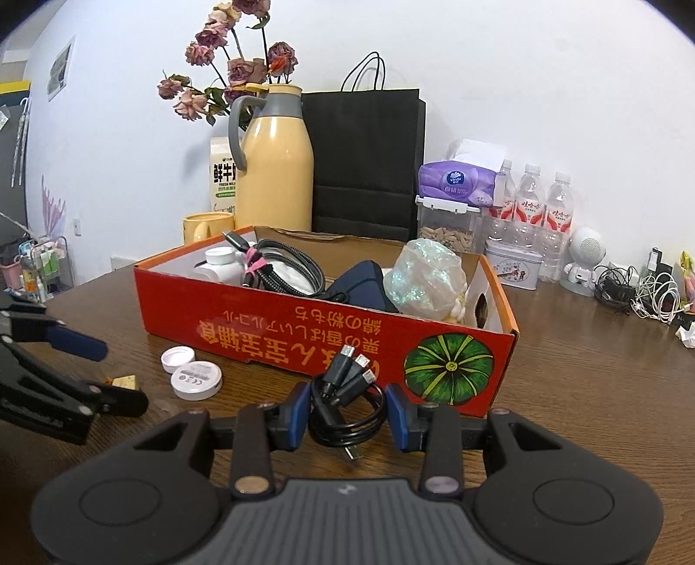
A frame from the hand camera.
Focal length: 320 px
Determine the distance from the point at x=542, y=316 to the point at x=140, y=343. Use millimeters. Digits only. 495
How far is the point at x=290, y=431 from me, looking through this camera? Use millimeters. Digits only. 91
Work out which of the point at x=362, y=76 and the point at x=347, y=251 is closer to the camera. point at x=347, y=251
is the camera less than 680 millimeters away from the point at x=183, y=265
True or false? True.
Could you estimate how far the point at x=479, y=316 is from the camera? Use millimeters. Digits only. 293
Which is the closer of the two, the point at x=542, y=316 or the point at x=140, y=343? point at x=140, y=343
